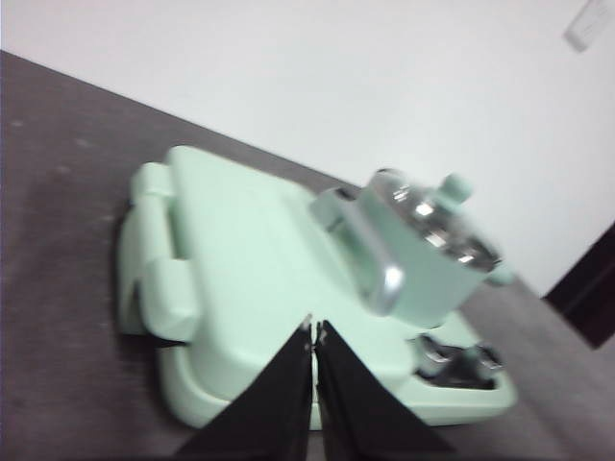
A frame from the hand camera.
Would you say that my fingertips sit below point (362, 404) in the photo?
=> No
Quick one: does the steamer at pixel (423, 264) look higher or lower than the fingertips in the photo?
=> Higher
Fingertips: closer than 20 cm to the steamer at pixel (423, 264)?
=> No
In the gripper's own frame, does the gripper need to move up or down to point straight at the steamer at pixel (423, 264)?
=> Down
